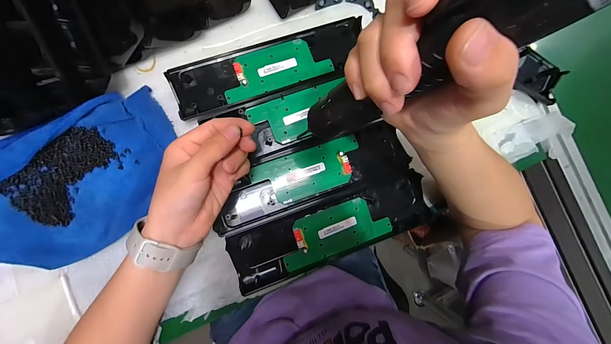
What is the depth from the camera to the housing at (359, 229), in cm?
31.2
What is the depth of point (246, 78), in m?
0.31
